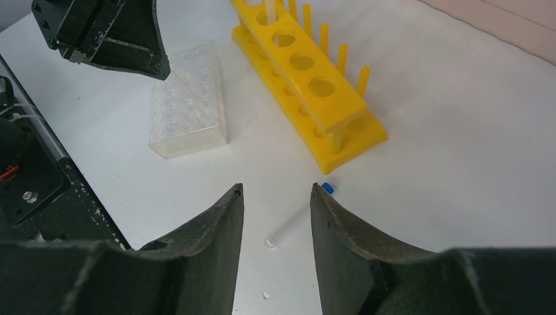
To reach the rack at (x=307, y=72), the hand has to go right.
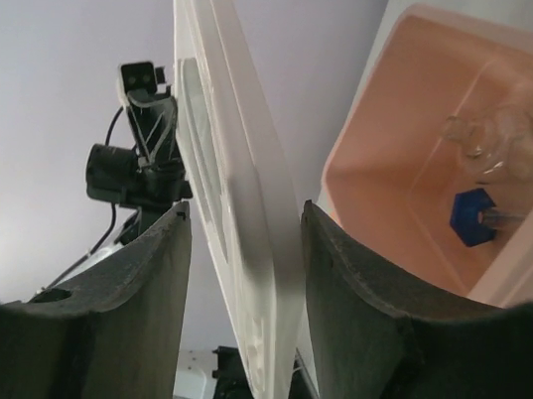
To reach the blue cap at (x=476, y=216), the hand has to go right.
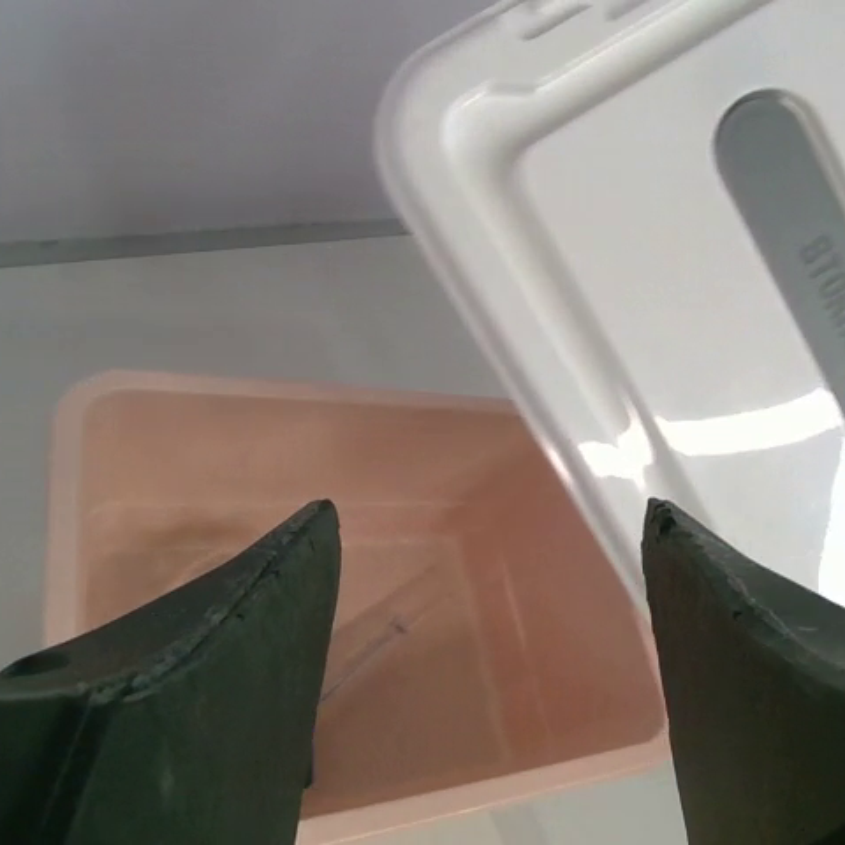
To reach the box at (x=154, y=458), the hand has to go left.
